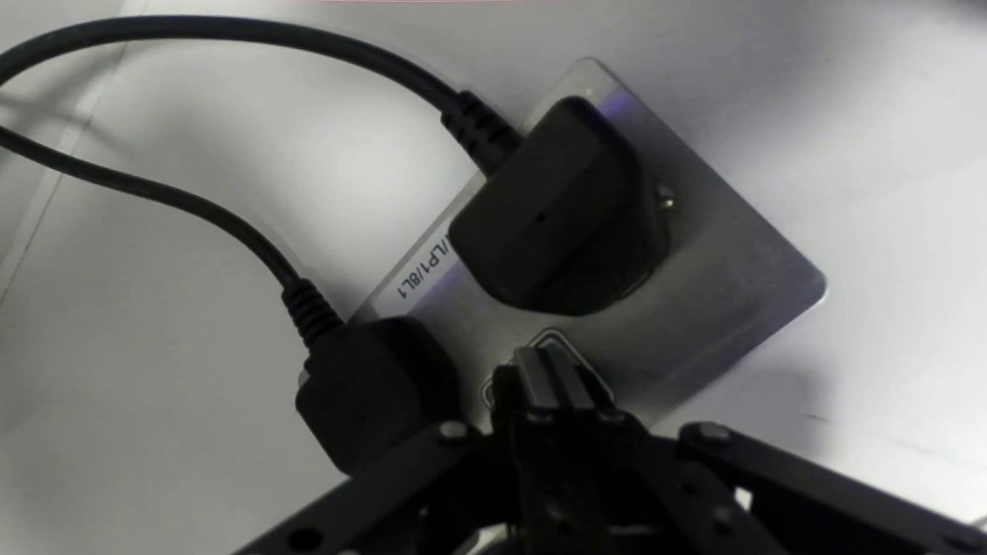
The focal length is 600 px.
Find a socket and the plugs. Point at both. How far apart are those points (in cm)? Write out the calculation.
Socket: at (694, 305), depth: about 15.4 cm
Plugs: at (563, 209), depth: about 14.2 cm
Difference across the image: about 4.3 cm
Depth difference = 15.4 - 14.2 = 1.2 cm
Distance = sqrt(difference across the image^2 + depth difference^2) = sqrt(4.3^2 + 1.2^2) = 4.5 cm
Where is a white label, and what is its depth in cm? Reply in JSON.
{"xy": [425, 272], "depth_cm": 19.2}
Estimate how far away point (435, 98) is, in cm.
17.1
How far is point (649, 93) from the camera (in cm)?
15.6
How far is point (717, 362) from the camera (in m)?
0.153
